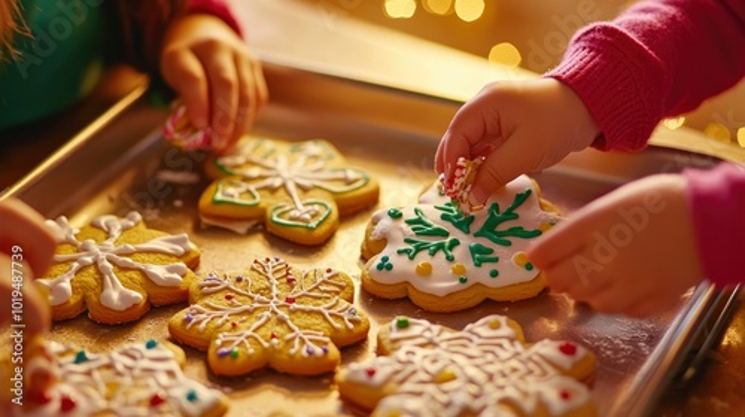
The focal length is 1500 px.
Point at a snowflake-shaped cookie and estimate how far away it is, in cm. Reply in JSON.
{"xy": [271, 319], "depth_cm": 67.3}
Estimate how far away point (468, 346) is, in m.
0.637
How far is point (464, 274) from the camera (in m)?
0.691
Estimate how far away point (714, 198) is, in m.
0.621
